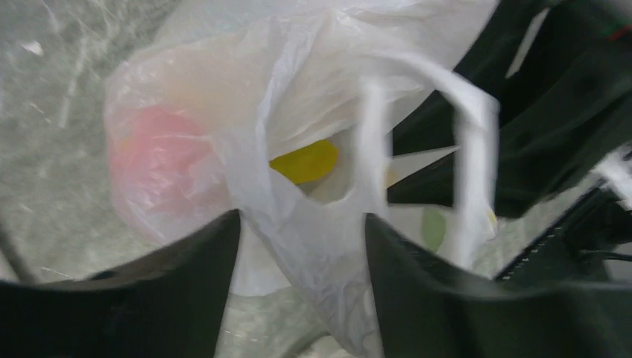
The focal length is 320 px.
Prompt: Please tell me the depth of the spot at pixel (585, 268) as seen from the camera. Use centimetres. Leave out the unit.
Response: 44

Prompt: What distance separates the spot at pixel (21, 25) from the camera in centimetres? Leave out the unit.
Response: 26

Prompt: Determine the distance from the spot at pixel (390, 153) to the spot at pixel (21, 25). Use centimetres. Leave out the unit.
Response: 32

Prompt: Between the spot at pixel (478, 204) and the spot at pixel (390, 153), which is nearer the lens?
Response: spot at pixel (478, 204)

Prompt: In this picture, how far from the camera is the spot at pixel (48, 191) in centimetres? Leave out the unit.
Response: 26

